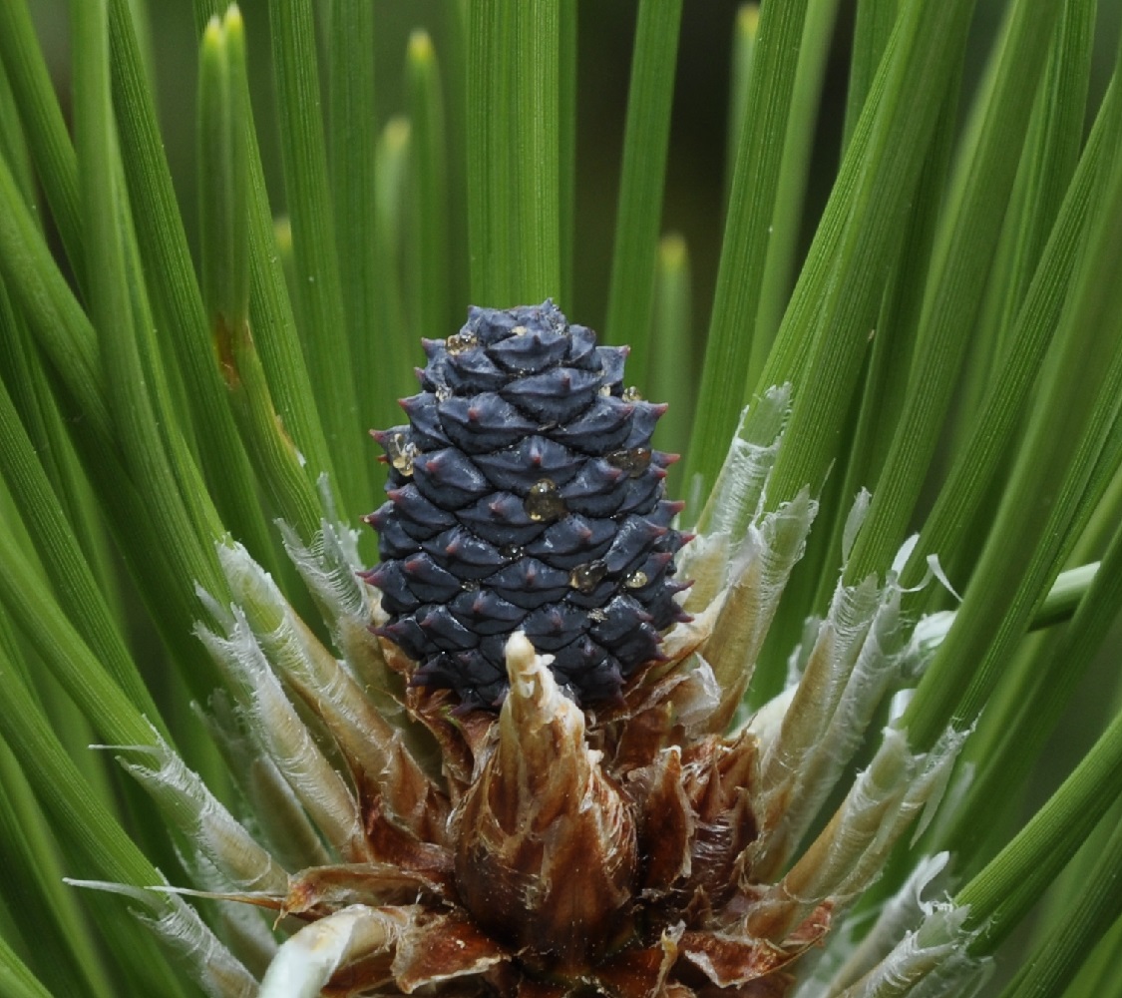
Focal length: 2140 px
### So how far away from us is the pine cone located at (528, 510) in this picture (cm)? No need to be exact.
7 cm

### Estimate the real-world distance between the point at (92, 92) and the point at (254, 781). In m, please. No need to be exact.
0.03 m

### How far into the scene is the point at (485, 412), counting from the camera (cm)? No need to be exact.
7 cm

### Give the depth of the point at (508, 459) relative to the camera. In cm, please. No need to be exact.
7 cm

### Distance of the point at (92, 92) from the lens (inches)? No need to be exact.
2 in

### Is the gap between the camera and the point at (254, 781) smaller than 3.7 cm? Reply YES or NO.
NO

